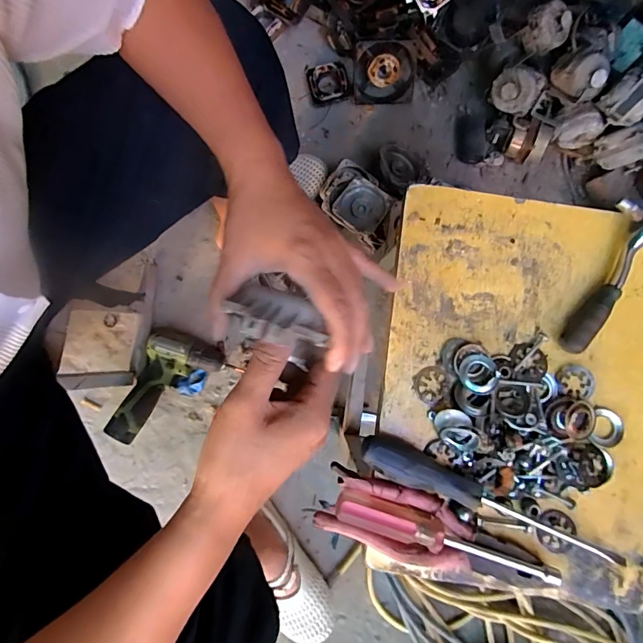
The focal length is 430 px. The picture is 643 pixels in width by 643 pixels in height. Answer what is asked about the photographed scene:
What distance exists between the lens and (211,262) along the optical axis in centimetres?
83.1

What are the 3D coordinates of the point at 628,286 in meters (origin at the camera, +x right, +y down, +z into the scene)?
(0.278, -0.036, 0.391)

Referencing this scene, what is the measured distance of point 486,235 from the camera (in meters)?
0.393

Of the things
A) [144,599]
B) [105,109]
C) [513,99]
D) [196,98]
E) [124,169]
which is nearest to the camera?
[144,599]

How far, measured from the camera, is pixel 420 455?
372 millimetres

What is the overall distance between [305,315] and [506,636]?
80.6cm

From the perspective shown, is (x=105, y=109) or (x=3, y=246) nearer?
(x=3, y=246)

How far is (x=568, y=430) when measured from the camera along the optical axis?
383mm

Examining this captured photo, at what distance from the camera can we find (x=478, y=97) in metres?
0.827

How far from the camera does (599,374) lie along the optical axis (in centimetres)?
39.3

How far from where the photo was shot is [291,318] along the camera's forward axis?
275 millimetres

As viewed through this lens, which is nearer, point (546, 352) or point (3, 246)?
point (3, 246)

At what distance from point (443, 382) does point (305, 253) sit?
7.22 inches

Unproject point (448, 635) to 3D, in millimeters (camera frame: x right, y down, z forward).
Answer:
(209, 506, 799)

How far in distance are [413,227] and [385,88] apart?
607 mm

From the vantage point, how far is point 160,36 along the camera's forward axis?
0.294 metres

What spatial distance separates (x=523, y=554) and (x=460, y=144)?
724 mm

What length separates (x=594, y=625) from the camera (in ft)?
2.611

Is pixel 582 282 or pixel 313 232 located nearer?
pixel 313 232

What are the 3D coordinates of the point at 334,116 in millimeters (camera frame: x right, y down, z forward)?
(27, -431, 840)

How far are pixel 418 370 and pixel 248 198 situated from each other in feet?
0.694

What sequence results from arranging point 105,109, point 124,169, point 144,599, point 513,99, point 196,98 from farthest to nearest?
point 513,99 > point 124,169 > point 105,109 > point 196,98 > point 144,599

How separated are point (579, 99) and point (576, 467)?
0.681 metres
